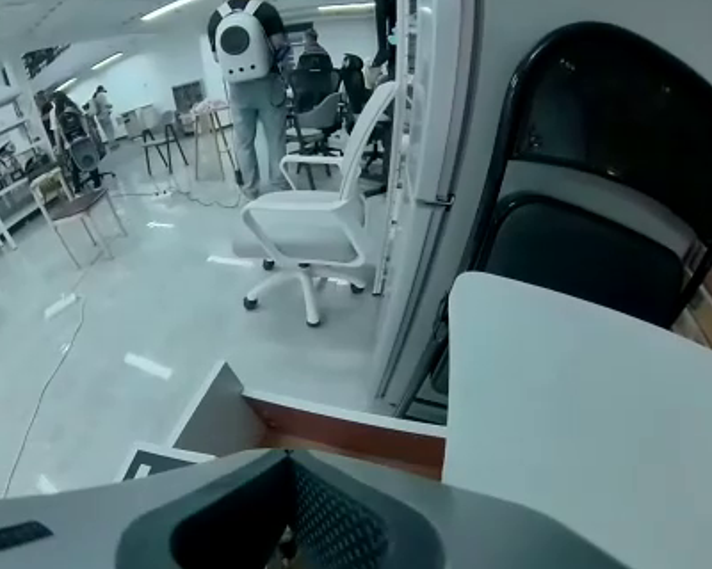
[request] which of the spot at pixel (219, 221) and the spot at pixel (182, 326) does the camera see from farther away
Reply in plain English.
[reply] The spot at pixel (219, 221) is more distant.
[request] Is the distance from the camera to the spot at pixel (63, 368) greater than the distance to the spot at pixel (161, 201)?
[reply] No
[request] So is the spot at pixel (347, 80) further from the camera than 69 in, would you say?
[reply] Yes
